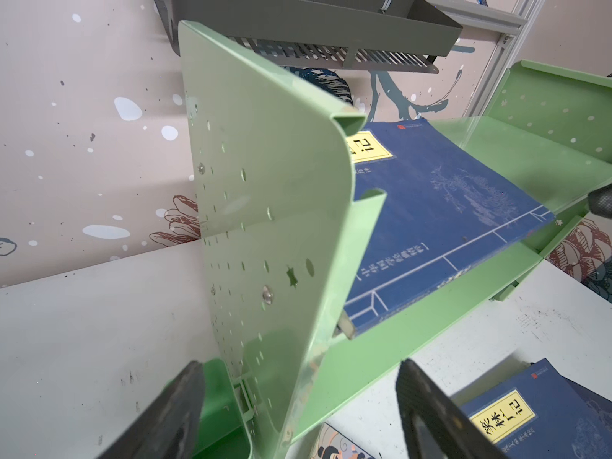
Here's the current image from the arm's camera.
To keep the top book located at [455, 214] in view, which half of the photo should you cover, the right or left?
left
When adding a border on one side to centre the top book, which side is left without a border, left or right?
left
